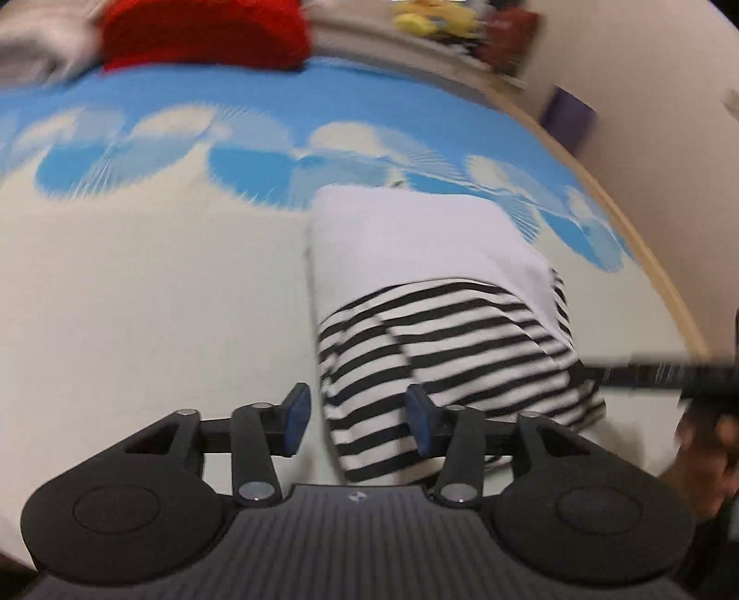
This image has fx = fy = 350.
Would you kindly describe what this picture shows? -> A black gripper with open jaws is in front of a white and black-striped piece of fabric on a pale surface with a blue pattern, with a blurry red item in the background.
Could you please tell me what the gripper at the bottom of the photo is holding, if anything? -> Nothing clearly held; its jaws are open
What depth does the camera see the spot at pixel 107,351 at? Tell me briefly. -> 21.0 centimeters.
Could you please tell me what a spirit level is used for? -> It is used to check whether a surface is perfectly horizontal or vertical.
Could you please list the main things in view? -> Black gripper, white and striped fabric, blue-patterned sheet, red bundle, yellow item
The spot at pixel 408,570 is how far from the camera? Answer in a sentence. -> The depth is 4.0 centimeters.
I'd like to know which is nearer the camera: the spot at pixel 225,156 or the red garment at 202,33. Answer in a sentence. -> It's the spot at pixel 225,156.
